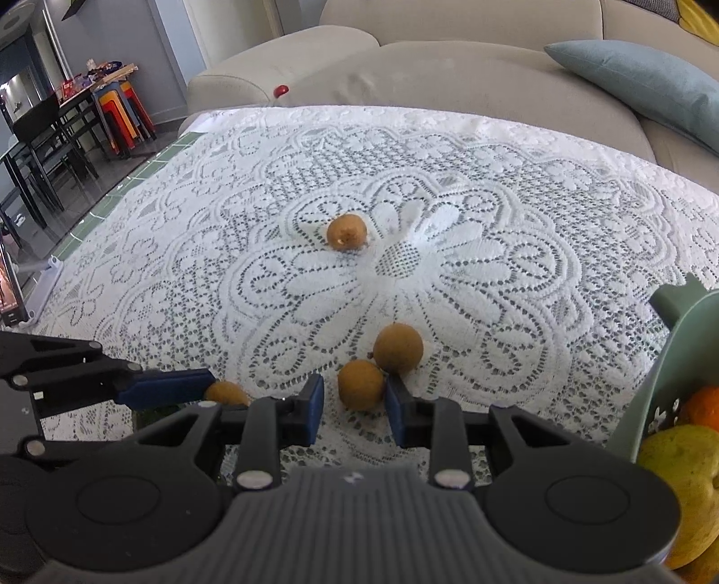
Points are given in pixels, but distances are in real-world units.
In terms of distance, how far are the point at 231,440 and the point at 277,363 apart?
109 mm

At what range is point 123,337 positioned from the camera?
0.758ft

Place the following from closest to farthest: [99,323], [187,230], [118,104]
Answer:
[99,323], [187,230], [118,104]

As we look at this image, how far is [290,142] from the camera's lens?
386mm

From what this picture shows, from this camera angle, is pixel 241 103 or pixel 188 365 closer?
pixel 188 365

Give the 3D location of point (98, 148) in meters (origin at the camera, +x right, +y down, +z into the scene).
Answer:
(-2.730, -1.653, 2.540)

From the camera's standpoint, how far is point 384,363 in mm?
166

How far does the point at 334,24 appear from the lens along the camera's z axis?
91.9 cm

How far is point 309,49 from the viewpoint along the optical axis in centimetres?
72.8

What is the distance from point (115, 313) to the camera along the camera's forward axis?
253 mm

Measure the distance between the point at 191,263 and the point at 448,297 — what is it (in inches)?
8.48

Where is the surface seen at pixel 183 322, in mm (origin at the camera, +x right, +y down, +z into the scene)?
(-127, 15, 229)

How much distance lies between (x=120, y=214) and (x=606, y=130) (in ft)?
2.316

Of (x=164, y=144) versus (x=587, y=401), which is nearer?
(x=587, y=401)

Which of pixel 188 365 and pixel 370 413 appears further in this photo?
pixel 188 365

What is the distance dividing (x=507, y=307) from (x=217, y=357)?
18.4 centimetres

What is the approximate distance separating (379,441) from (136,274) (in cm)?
27.5

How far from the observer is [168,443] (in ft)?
0.236

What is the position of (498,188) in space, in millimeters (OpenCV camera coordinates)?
(124, -99, 261)

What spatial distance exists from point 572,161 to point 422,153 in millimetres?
164

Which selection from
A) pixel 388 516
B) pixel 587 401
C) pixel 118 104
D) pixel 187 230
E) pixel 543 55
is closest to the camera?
pixel 388 516

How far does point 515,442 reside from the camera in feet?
0.225

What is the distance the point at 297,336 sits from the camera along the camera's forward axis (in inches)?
7.98
